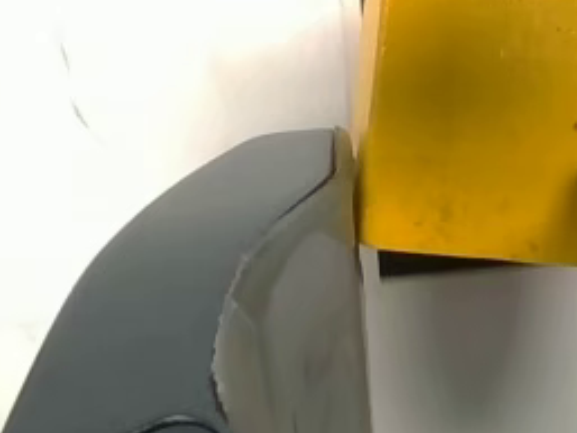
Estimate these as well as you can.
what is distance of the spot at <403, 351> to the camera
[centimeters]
Somewhere near 26.4 centimeters.

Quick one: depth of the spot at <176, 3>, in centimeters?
That's 22.6 centimeters.

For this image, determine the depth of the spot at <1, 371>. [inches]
10.5 inches, roughly.

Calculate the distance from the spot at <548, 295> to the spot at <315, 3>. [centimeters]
Somewhere around 11.0 centimeters.

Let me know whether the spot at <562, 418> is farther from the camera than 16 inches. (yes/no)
No.

